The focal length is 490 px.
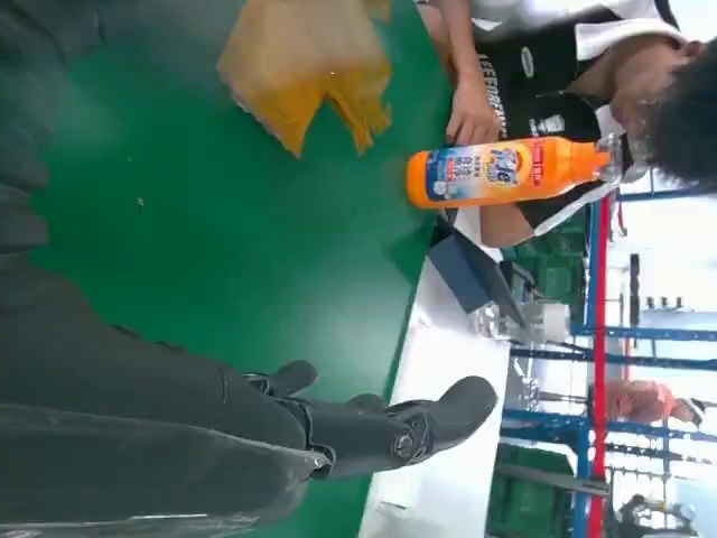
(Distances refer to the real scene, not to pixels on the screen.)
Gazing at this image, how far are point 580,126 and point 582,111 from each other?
0.094 ft

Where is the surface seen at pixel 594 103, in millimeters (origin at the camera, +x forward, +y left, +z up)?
(939, -468, 328)

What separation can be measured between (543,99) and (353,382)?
734 mm

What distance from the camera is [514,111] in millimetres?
1006

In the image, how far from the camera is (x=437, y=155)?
2.278 feet

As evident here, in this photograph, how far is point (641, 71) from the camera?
815mm

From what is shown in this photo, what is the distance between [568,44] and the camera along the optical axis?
92.9cm

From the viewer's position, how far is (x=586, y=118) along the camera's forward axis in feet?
3.128

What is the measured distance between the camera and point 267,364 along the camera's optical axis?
0.468 meters

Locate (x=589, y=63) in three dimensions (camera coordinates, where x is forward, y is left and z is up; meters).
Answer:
(0.906, -0.442, 0.393)

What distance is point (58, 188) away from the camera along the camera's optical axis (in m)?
0.313

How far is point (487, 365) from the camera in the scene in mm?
1053

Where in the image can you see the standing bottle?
[500,169]
